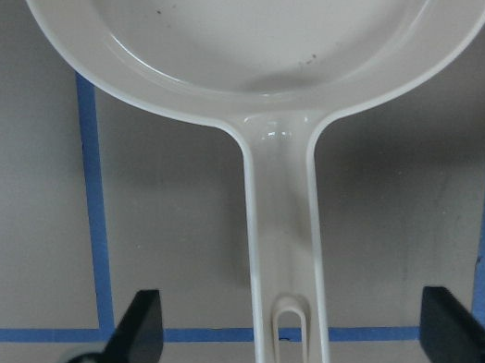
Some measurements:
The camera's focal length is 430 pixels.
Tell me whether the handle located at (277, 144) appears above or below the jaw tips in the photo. above
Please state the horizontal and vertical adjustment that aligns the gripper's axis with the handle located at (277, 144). left: 4 millimetres, then up: 51 millimetres
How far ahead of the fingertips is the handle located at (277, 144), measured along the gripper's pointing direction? around 40 millimetres
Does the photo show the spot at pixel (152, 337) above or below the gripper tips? below
